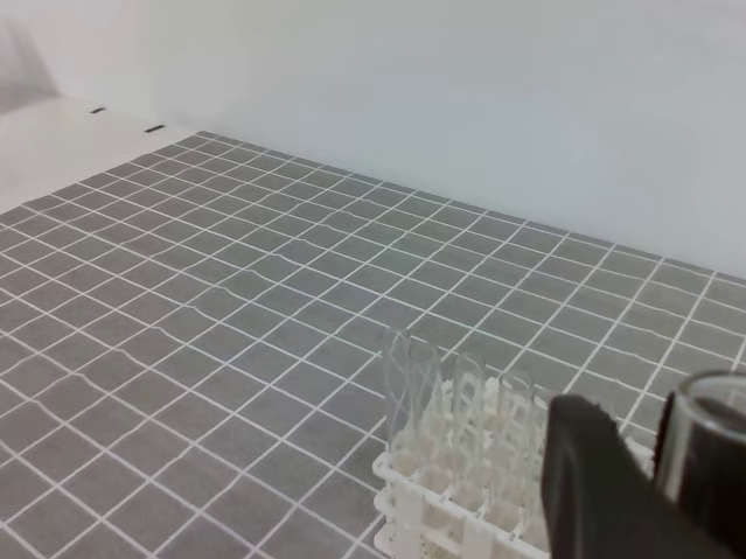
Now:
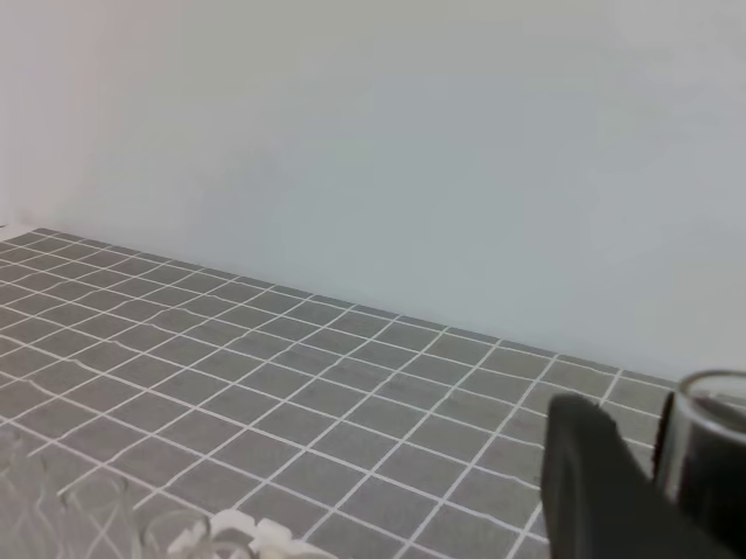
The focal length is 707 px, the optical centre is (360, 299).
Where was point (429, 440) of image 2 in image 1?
[565, 325]
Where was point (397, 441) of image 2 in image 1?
[541, 325]
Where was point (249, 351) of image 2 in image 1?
[410, 250]
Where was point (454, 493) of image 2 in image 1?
[590, 364]
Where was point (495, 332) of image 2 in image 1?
[610, 237]
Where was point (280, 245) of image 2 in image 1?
[423, 157]
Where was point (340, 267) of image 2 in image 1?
[476, 178]
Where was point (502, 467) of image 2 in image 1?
[624, 346]
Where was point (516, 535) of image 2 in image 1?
[638, 393]
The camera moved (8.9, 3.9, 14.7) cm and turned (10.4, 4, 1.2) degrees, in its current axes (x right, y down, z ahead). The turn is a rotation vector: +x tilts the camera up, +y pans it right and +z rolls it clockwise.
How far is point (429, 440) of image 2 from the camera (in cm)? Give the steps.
Match in image 1: (565, 325)
Lens distortion: small
Corrected for the turn = (565, 325) rotated by (-10.4, -4, -1.2) degrees = (518, 450)
Parallax in x = 518 - 429 = 89 px
Pixels from centre = 518 - 360 = 158 px
Depth = (focal length * move right - pixels from centre * move ahead) / parallax = (707 * 8.9 - 158 * 14.7) / 89 = (6292.3 - 2322.6) / 89 = 3969.7 / 89 = 44.6 cm
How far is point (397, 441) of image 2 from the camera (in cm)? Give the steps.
Match in image 1: (541, 325)
Lens distortion: small
Corrected for the turn = (541, 325) rotated by (-10.4, -4, -1.2) degrees = (494, 451)
Parallax in x = 494 - 397 = 97 px
Pixels from centre = 494 - 360 = 134 px
Depth = (focal length * move right - pixels from centre * move ahead) / parallax = (707 * 8.9 - 134 * 14.7) / 97 = (6292.3 - 1969.8) / 97 = 4322.5 / 97 = 44.6 cm
